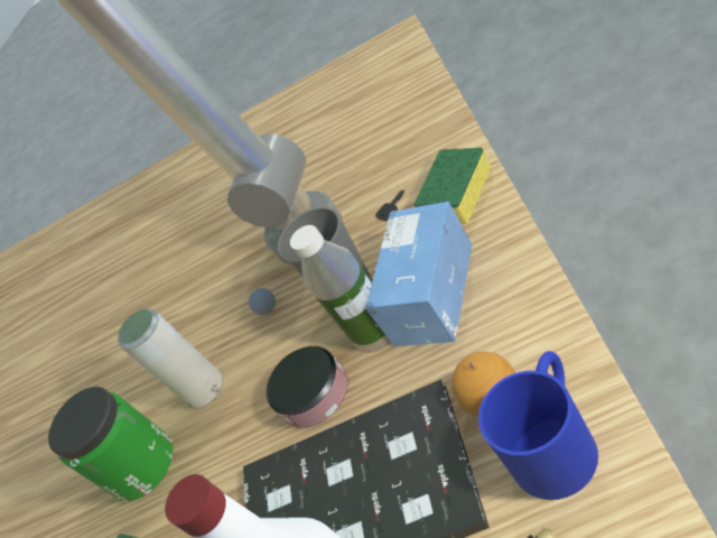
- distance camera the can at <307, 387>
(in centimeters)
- ~83.2 cm.
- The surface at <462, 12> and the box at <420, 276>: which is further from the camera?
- The surface at <462, 12>.
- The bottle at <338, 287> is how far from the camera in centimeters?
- ~79.5 cm.
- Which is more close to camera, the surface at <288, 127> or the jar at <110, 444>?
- The jar at <110, 444>.
